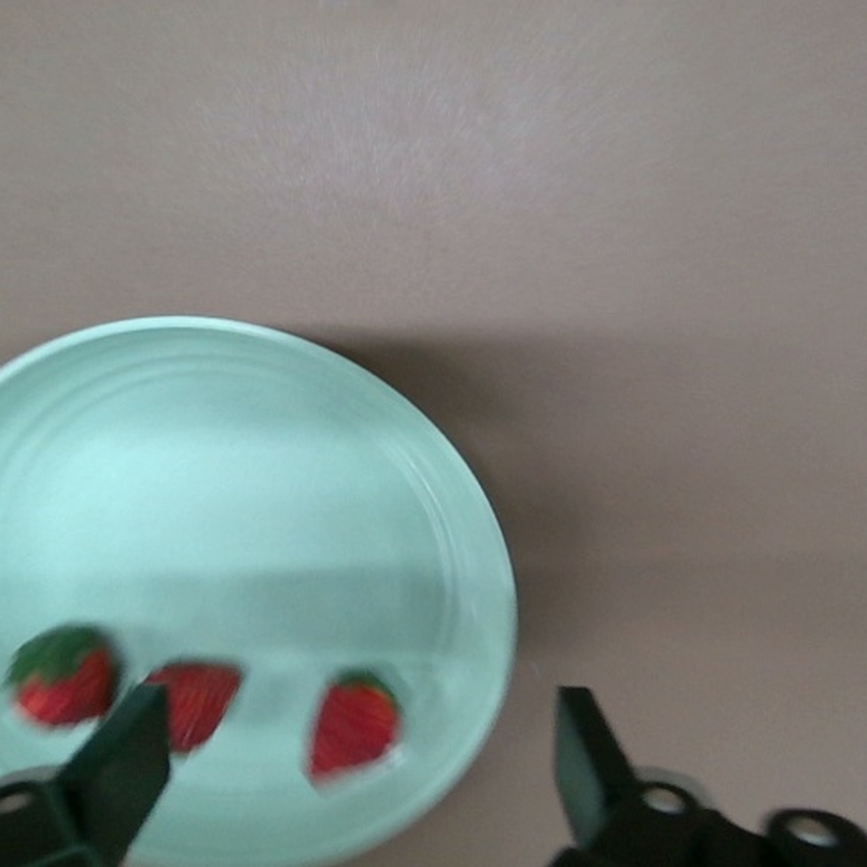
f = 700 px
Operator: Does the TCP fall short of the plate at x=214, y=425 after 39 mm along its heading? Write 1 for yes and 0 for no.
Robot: 1
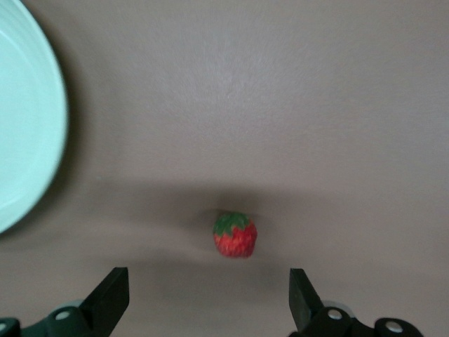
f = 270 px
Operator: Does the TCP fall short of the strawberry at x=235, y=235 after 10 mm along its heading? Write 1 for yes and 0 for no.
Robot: 1
